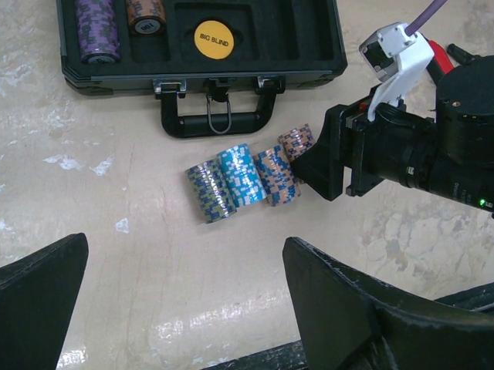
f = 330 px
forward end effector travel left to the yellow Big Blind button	12.2 in
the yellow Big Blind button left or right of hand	right
